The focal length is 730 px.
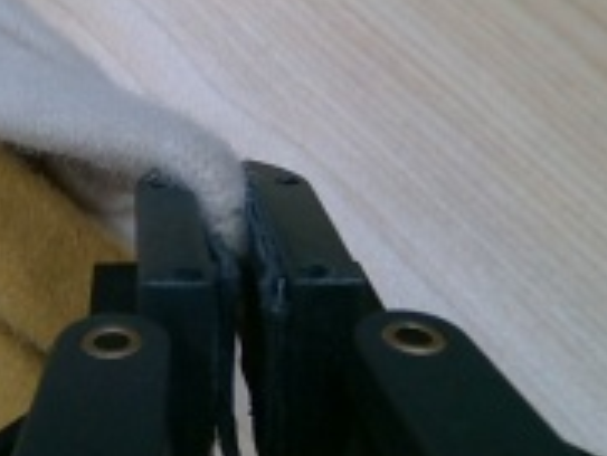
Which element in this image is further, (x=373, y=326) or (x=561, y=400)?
(x=561, y=400)

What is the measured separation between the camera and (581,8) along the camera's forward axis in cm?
20.6

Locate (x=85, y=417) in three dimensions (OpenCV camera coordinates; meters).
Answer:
(-0.018, 0.016, 0.059)

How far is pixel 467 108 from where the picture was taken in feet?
0.616

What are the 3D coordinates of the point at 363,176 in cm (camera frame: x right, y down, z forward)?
(1.3, -1.2, 17.5)

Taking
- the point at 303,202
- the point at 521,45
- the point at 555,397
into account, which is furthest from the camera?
the point at 521,45

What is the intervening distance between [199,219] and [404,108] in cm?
10.4

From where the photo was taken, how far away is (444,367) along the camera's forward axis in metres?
0.070

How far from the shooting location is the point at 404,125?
0.599 feet

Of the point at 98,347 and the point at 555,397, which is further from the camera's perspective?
the point at 555,397

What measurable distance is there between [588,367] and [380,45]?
87 mm

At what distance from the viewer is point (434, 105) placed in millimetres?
186

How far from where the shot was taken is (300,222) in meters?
0.089

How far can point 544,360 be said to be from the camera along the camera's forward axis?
16.8cm

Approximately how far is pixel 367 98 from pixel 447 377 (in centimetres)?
12.3

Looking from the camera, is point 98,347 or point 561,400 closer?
point 98,347

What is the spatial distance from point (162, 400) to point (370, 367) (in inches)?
0.76

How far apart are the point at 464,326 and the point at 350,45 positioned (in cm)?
7.4

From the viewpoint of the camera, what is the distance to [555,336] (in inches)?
6.69

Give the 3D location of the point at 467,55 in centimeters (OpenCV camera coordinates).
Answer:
(4.1, -4.4, 19.4)

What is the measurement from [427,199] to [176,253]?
10.4 centimetres

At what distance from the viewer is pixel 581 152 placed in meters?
0.189

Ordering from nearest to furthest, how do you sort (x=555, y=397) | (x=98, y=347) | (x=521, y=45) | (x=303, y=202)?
(x=98, y=347)
(x=303, y=202)
(x=555, y=397)
(x=521, y=45)
